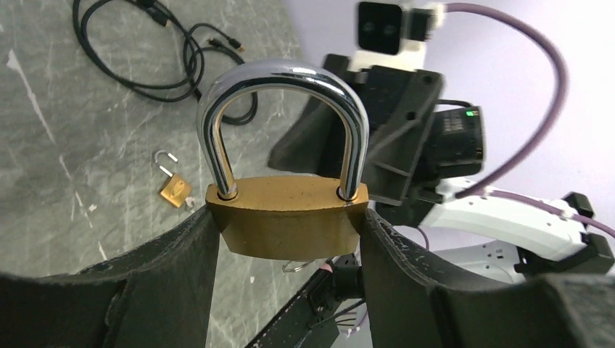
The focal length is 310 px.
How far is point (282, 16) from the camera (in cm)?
77.6
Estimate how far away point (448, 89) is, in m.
0.708
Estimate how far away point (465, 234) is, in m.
0.775
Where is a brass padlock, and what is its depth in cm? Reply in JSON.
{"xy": [289, 217], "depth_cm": 12.0}
